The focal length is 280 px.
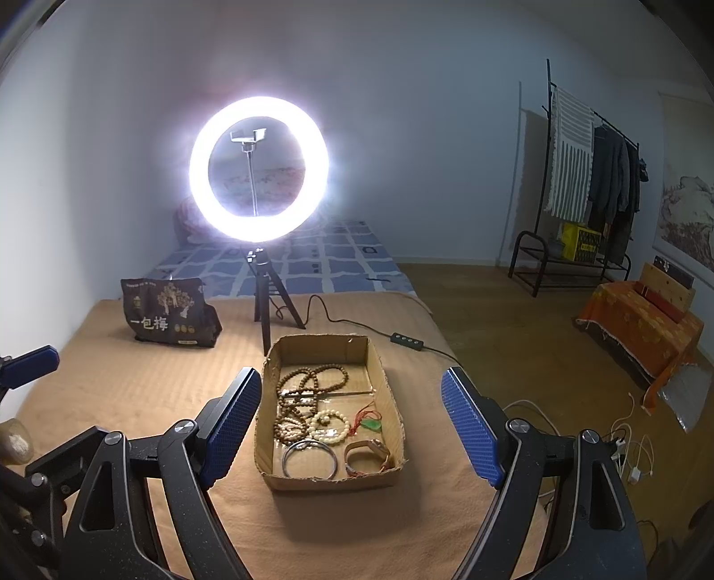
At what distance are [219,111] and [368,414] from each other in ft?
1.802

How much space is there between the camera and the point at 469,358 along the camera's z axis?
102.4 cm

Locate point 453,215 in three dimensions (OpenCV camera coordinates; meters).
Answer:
(0.722, -0.573, 1.800)

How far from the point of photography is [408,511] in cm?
25.0

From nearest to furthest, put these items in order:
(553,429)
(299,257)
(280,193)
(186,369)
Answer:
(186,369)
(553,429)
(299,257)
(280,193)

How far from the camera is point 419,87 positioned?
4.433 feet

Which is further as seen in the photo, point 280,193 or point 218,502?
point 280,193

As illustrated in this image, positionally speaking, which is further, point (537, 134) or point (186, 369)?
point (537, 134)

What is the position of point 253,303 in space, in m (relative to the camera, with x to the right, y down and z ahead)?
(-0.255, 0.017, 0.685)

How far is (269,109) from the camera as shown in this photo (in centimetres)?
35.1

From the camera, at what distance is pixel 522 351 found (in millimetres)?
1041

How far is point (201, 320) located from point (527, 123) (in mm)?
2354

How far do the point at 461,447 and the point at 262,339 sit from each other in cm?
43.2

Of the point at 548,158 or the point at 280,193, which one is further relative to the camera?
the point at 548,158

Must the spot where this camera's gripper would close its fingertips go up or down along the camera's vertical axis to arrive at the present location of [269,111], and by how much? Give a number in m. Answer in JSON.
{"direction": "up", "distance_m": 0.332}

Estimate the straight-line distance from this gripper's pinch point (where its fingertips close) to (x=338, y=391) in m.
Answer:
0.319

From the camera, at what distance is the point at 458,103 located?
1.408 metres

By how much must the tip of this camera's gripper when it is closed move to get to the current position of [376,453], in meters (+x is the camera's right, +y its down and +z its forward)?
(0.031, 0.168, 0.186)

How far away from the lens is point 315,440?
0.338 metres

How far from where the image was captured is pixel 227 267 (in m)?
0.910

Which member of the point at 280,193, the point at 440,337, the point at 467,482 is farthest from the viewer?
the point at 280,193

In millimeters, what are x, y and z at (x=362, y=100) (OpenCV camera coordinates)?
(66, -1206, 1381)

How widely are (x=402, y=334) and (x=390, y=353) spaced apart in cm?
7.9

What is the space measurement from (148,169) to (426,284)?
1.588m

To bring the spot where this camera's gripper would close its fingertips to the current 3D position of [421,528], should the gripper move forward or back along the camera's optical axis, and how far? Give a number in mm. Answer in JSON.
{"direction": "forward", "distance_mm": 99}

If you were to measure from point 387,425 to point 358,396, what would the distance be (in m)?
0.086

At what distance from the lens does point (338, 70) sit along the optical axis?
1262mm
